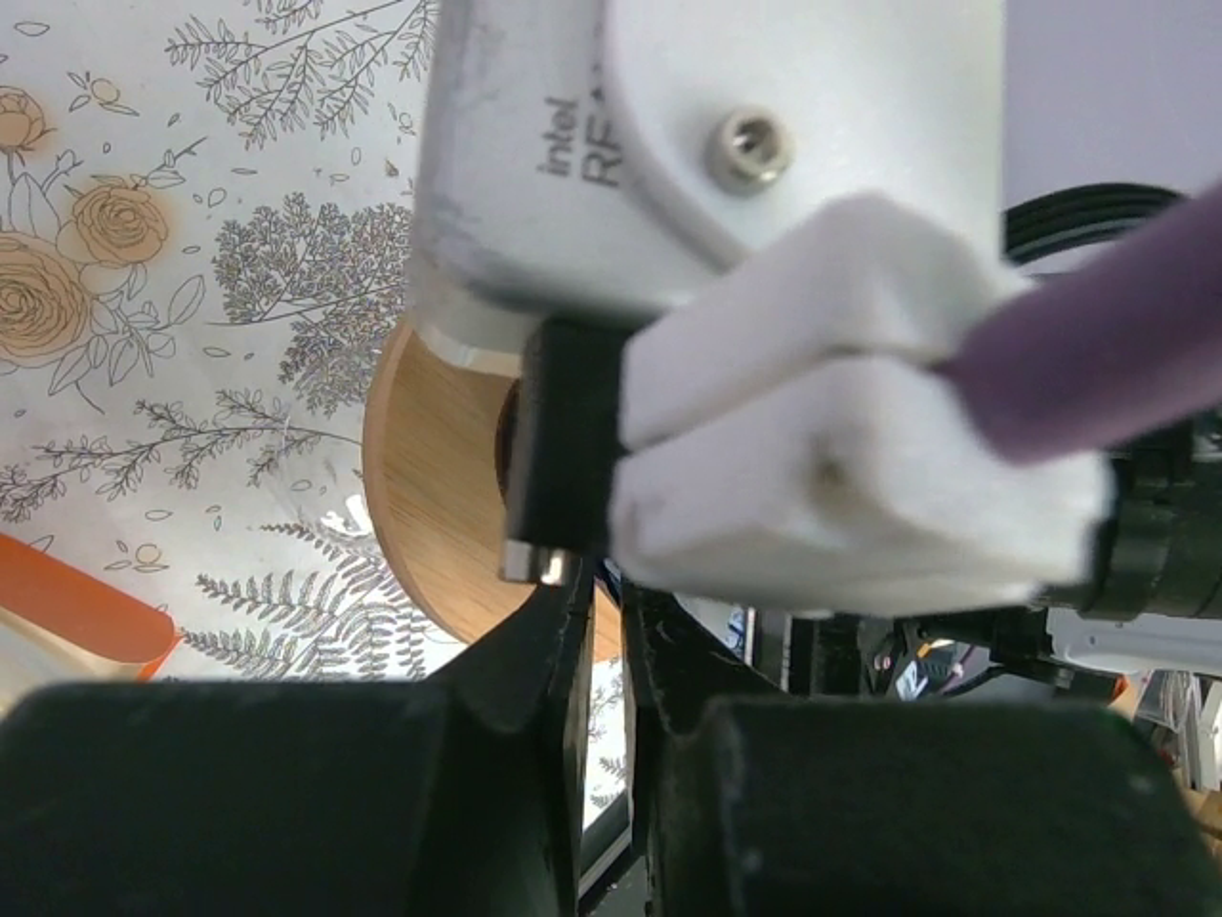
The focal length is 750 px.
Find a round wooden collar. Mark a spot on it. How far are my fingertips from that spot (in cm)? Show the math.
Where the fingertips would meet: at (604, 562), depth ~ 14.9 cm
Round wooden collar: at (430, 411), depth ~ 17.7 cm
Forward = object depth - fingertip depth = 17.7 - 14.9 = 2.8 cm
Right of the fingertips ~ -4.2 cm
Down from the fingertips ~ -3.2 cm
Straight-line distance = sqrt(forward**2 + right**2 + down**2) = sqrt(2.8**2 + (-4.2)**2 + (-3.2)**2) = 6.0 cm
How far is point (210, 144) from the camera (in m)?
0.27
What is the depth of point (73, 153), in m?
0.24
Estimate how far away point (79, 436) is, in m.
0.25
